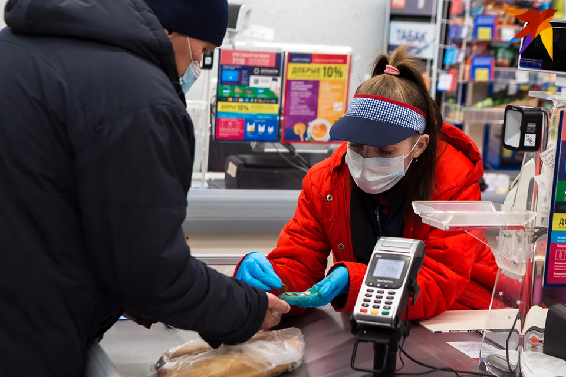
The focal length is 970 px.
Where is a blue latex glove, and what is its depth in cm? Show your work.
Position in the image: (321, 290)
Edges: (289, 304), (349, 278)
Size in the image = √((349 − 289)² + (304 − 278)²) = 65 px
True size ≈ 12.4 cm
Distance from the camera = focal length × true size ÷ size in the image = 970 × 12.4 ÷ 65 = 185.0 cm
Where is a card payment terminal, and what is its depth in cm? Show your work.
Position in the image: (389, 283)
Edges: (370, 325), (408, 239)
Size in the image = √((408 − 370)² + (325 − 239)²) = 94 px
True size ≈ 15.1 cm
Distance from the camera = focal length × true size ÷ size in the image = 970 × 15.1 ÷ 94 = 155.8 cm
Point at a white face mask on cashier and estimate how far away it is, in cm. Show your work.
Position in the image: (377, 171)
Edges: (349, 172), (408, 168)
Size in the image = √((408 − 349)² + (172 − 168)²) = 59 px
True size ≈ 12.0 cm
Distance from the camera = focal length × true size ÷ size in the image = 970 × 12.0 ÷ 59 = 197.3 cm
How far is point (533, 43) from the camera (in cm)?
178.8
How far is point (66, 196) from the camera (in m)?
1.505
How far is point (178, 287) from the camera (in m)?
1.513
